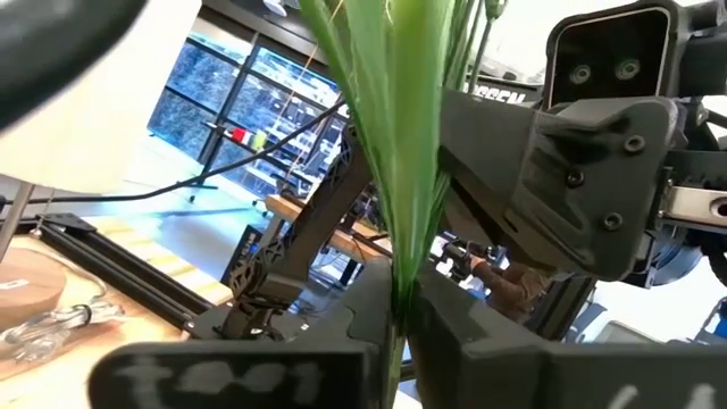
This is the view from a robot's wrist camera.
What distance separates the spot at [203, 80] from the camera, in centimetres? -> 457.2 cm
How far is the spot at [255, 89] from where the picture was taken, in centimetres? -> 454.2 cm
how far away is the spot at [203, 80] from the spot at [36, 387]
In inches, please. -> 192.6 in
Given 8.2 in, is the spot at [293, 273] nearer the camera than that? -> No
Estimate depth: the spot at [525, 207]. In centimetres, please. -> 11.1 cm
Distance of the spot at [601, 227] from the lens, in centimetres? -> 11.6 cm
